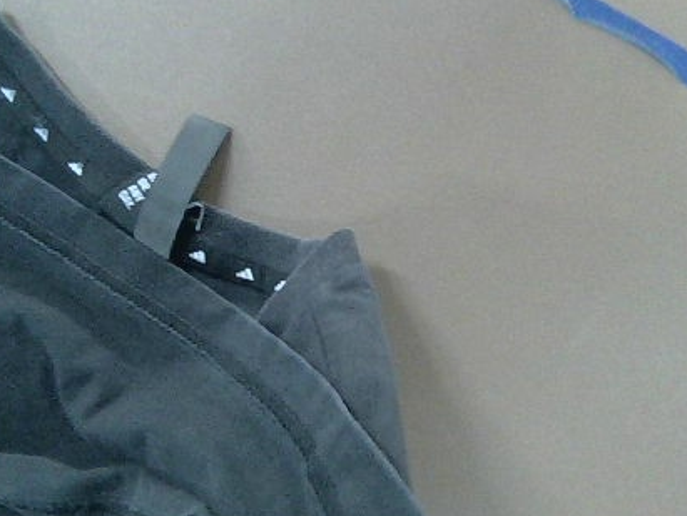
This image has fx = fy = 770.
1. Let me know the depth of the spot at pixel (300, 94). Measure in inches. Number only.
11
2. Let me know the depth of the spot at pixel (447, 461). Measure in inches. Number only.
11
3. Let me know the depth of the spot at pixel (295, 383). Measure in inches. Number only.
10
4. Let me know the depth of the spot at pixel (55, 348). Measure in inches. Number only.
11
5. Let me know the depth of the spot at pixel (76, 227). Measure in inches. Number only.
11
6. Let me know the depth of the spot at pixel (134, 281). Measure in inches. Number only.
11
